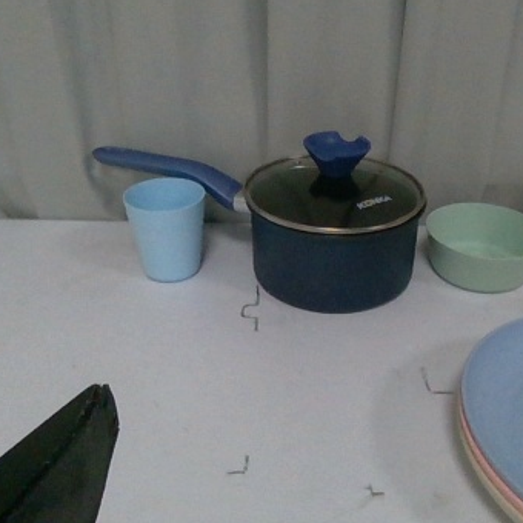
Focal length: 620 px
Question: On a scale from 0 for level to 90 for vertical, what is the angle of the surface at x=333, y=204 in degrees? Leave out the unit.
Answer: 9

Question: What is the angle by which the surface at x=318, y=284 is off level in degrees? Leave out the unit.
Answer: 81

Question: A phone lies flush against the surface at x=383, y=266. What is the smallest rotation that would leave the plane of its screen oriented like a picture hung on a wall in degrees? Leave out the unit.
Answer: 8

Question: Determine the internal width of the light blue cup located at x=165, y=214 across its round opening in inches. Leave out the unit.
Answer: 2.7

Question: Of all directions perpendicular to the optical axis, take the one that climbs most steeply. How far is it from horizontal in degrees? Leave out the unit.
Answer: 60

